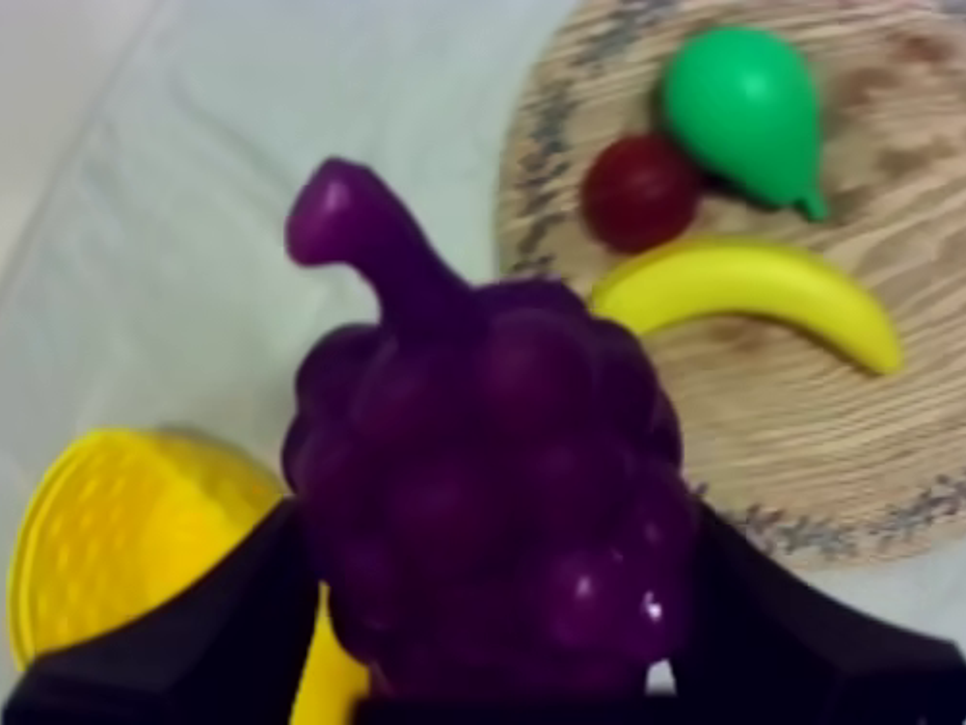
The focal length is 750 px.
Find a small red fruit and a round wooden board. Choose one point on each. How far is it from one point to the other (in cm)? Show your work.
Small red fruit: at (641, 187), depth ≈ 30.8 cm
Round wooden board: at (853, 463), depth ≈ 32.7 cm
Offset across the image ≈ 16.8 cm
Depth offset = 32.7 - 30.8 = 1.9 cm
Total distance = √(offset across the image² + depth offset²) = √(16.8² + 1.9²) = 16.9 cm
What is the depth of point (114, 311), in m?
0.434
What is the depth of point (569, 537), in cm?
10.1
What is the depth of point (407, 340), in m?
0.106
